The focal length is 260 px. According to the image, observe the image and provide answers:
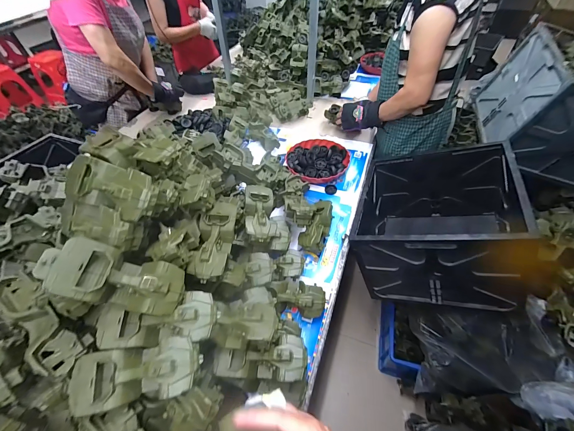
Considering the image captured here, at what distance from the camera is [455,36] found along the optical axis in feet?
2.399

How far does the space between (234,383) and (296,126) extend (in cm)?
106.4

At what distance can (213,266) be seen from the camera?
20.17 inches

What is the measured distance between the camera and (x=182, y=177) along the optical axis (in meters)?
0.581

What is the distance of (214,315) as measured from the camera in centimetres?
44.3

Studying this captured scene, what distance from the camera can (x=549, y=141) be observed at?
2.854ft

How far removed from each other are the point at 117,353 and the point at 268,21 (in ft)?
6.220

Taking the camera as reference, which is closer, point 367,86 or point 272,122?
point 272,122

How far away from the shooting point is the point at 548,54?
868 millimetres

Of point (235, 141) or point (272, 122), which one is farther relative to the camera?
point (272, 122)

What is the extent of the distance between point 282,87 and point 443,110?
792 millimetres

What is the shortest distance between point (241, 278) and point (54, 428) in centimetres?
40.6

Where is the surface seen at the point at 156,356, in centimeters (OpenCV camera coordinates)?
(-19.2, 20.7, 38.4)

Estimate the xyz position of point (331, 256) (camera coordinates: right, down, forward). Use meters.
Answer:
(0.131, 0.120, 0.774)

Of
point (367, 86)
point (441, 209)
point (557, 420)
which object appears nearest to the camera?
point (557, 420)

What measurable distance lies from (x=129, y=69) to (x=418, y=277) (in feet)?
4.461

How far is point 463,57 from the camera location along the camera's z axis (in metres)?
0.784

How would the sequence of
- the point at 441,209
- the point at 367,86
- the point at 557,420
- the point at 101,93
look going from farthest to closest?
1. the point at 367,86
2. the point at 101,93
3. the point at 441,209
4. the point at 557,420

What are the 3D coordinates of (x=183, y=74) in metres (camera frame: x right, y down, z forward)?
(-0.591, -0.809, 1.497)

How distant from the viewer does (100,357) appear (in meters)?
0.394

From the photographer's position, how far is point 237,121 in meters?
1.164

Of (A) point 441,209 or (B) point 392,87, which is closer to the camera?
(B) point 392,87

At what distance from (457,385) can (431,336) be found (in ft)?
0.590
